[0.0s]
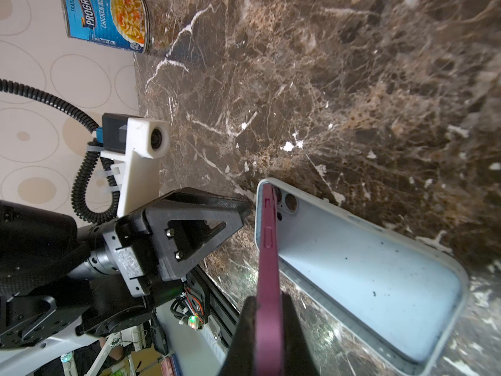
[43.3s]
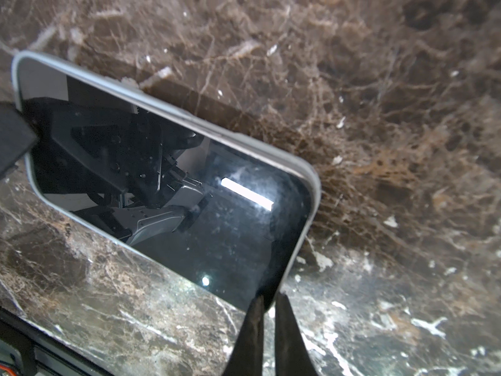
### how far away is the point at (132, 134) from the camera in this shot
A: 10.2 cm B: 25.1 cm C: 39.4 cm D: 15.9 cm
A: 10.2 cm

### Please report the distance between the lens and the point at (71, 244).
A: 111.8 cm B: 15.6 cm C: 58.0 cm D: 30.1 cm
B: 15.6 cm

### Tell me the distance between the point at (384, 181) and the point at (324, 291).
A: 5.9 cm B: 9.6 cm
A: 5.9 cm

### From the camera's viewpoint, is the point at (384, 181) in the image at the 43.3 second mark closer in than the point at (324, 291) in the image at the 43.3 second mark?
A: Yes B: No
A: Yes

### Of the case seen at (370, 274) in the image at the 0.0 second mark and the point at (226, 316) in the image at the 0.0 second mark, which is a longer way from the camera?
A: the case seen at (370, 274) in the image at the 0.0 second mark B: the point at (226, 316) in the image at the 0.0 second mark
B: the point at (226, 316) in the image at the 0.0 second mark

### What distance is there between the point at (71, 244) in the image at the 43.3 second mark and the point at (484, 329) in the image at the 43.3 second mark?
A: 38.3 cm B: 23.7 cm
B: 23.7 cm

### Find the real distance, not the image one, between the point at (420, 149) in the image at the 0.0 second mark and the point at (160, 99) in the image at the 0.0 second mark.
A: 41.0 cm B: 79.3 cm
A: 41.0 cm

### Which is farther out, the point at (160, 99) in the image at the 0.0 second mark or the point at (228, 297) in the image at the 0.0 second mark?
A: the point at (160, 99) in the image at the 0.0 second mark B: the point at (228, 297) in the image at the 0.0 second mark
A: the point at (160, 99) in the image at the 0.0 second mark

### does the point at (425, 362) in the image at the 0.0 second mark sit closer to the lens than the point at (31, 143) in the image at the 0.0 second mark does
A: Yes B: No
A: Yes

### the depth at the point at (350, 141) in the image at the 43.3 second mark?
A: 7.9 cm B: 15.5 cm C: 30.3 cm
A: 7.9 cm

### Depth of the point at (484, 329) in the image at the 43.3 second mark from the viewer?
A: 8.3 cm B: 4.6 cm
A: 8.3 cm

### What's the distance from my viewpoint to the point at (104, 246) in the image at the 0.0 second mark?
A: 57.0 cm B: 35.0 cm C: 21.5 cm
C: 21.5 cm

